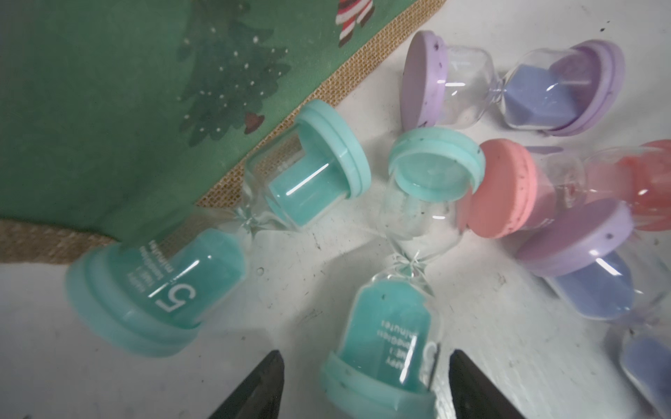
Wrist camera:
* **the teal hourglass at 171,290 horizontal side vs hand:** left
